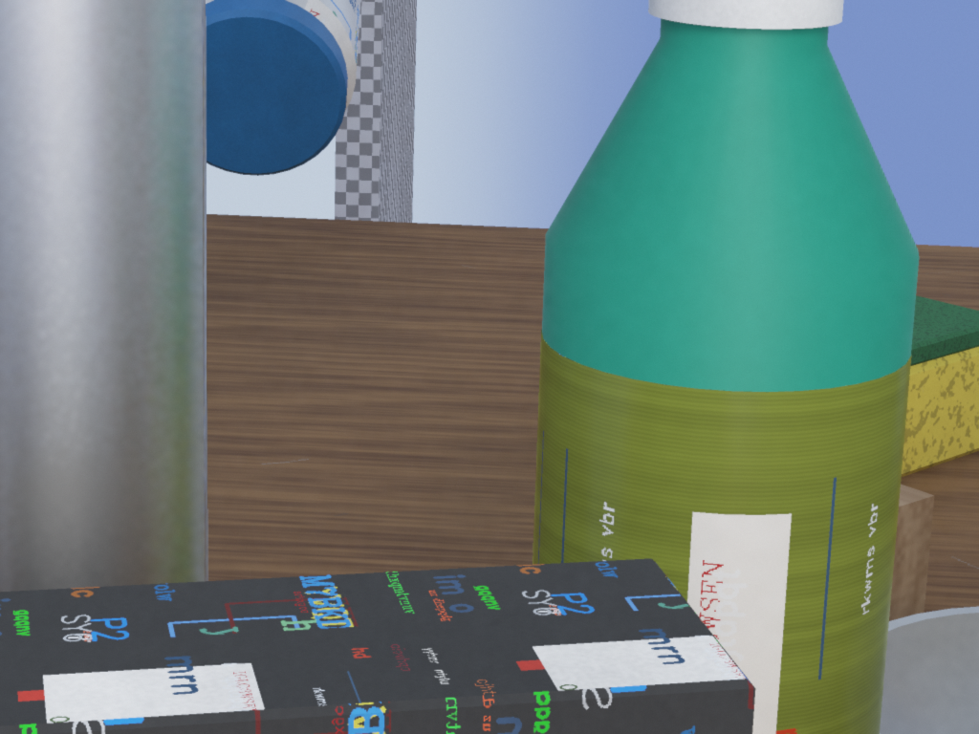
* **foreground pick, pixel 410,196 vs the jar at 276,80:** The jar at 276,80.
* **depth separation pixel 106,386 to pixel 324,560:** 22.3 centimetres.
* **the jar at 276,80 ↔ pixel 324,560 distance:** 27.4 centimetres.
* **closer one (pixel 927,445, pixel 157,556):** Pixel 157,556.
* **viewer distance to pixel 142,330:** 31.4 centimetres.
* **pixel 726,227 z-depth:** 34.0 centimetres.
